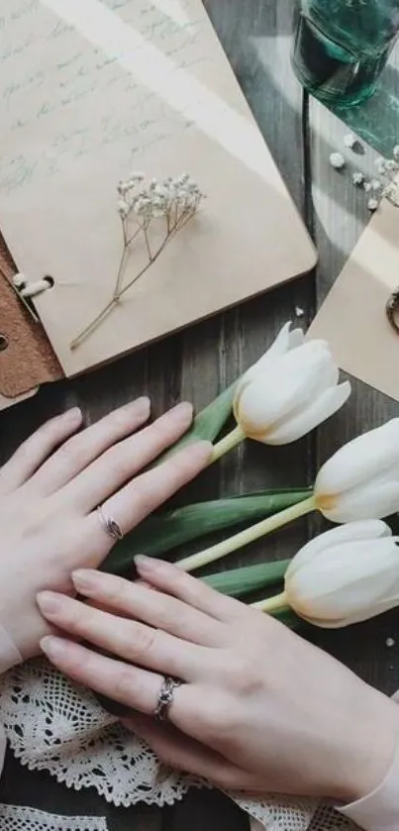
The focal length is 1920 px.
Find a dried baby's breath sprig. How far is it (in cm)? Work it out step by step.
Pixel: (142, 222)
Endpoints: (76, 347), (181, 174)
Span in the image = sqrt((181 - 76)^2 + (347 - 174)^2) = 202 px
Physical span ≈ 9.1 cm
Depth = focal length * physical span / span in the image = 1920 * 9.1 / 202 = 86.5 cm
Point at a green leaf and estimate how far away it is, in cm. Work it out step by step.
Pixel: (197, 524)
Endpoints: (102, 566), (308, 488)
Span in the image = sqrt((308 - 102)^2 + (566 - 488)^2) = 220 px
Physical span ≈ 9.8 cm
Depth = focal length * physical span / span in the image = 1920 * 9.8 / 220 = 85.5 cm
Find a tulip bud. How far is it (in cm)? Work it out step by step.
Pixel: (289, 390)
Endpoints: (247, 436), (328, 346)
Span in the image = sqrt((328 - 247)^2 + (436 - 346)^2) = 121 px
Physical span ≈ 5.3 cm
Depth = focal length * physical span / span in the image = 1920 * 5.3 / 121 = 84.1 cm
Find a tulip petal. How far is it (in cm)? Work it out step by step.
Pixel: (339, 539)
Endpoints: (285, 572), (385, 522)
Span in the image = sqrt((385 - 285)^2 + (572 - 522)^2) = 112 px
Physical span ≈ 4.8 cm
Depth = focal length * physical span / span in the image = 1920 * 4.8 / 112 = 82.3 cm
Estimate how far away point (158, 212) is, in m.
0.86
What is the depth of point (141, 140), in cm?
87.6
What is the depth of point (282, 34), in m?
0.90
